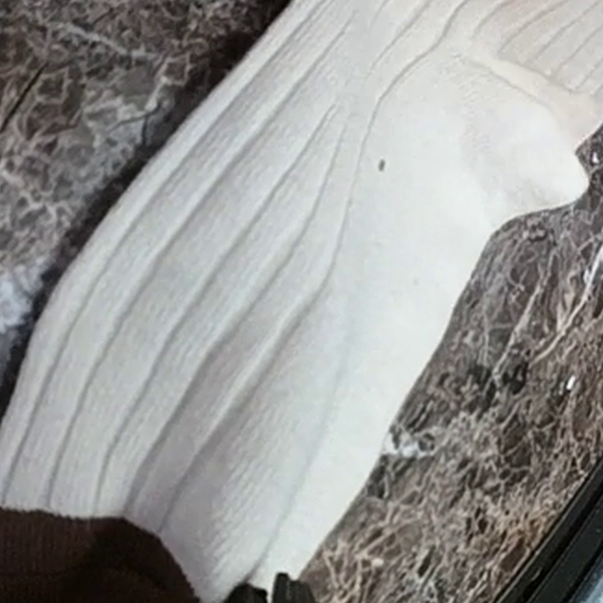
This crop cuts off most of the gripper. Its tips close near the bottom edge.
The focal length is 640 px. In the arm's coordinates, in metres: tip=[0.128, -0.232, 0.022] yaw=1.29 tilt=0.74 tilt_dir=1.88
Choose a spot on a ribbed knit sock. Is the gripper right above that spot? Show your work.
Ribbed knit sock: pixel (236, 340)
Where the gripper would land: (217, 567)
Error right in the image ≈ 0.002 m
Error up in the image ≈ 0.040 m
Image right, in the arm's axes = (cos(yaw), sin(yaw)) = (cos(1.29), sin(1.29)) = (0.277, 0.961)
Image up, in the arm's axes = (-sin(yaw), cos(yaw)) = (-0.961, 0.277)
Move = error right · image right + error up · image up = 0.002 · (0.277, 0.961) + 0.040 · (-0.961, 0.277) = (-0.038, 0.013) m
New position = tip + move = (0.128, -0.232) + (-0.038, 0.013) = (0.090, -0.219) m
Distance to move = √((-0.038)² + 0.013²) = 0.040 m
Lined up (within 0.02 m)? 0.040 ≥ 0.02, so no
